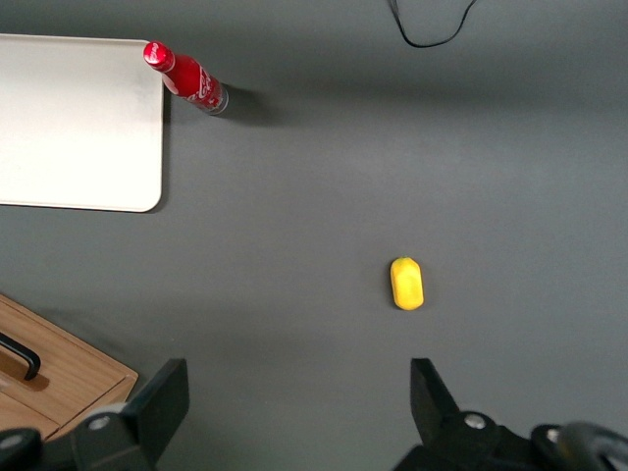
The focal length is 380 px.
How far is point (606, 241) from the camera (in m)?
0.587
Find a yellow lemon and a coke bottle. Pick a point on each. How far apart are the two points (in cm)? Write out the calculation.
Yellow lemon: pixel (405, 284), depth ~ 55.9 cm
Coke bottle: pixel (186, 79), depth ~ 46.5 cm
Difference across the image ~ 39.4 cm
Depth difference = 55.9 - 46.5 = 9.4 cm
Total distance = sqrt(difference across the image**2 + depth difference**2) = sqrt(39.4**2 + 9.4**2) = 40.5 cm
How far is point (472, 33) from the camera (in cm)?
56.9
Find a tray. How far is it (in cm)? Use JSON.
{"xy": [69, 119], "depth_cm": 60.5}
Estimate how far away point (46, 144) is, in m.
0.610
